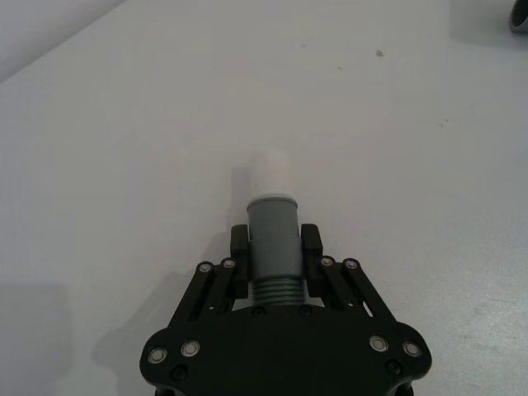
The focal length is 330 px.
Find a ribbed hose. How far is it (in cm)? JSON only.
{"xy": [275, 290], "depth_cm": 14.5}
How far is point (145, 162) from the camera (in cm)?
21.0
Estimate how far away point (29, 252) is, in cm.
18.5
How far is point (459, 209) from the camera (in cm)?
18.1
